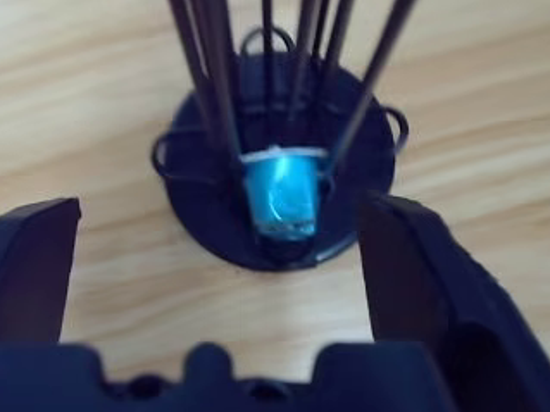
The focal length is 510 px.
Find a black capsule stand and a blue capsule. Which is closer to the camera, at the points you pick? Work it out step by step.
Black capsule stand: pixel (218, 212), depth ≈ 24.1 cm
Blue capsule: pixel (280, 193), depth ≈ 17.6 cm
Comparison: 17.6 < 24.1
Closer to the camera: blue capsule
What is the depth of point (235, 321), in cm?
24.1
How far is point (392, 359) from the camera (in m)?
0.058
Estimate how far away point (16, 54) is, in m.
0.279
